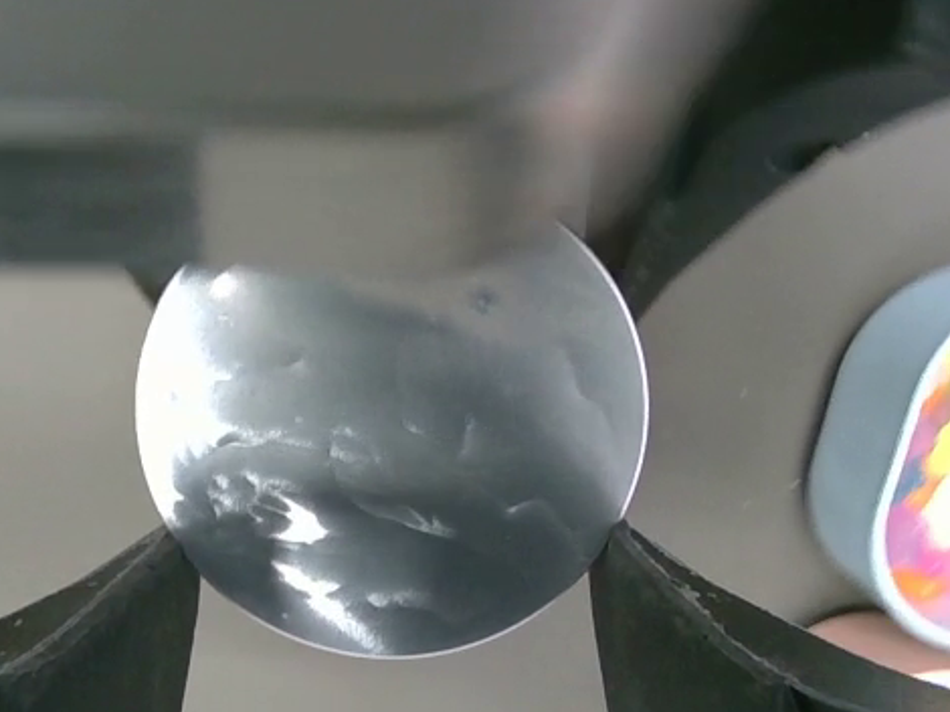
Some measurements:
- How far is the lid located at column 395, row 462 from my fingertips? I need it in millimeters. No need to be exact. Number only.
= 26
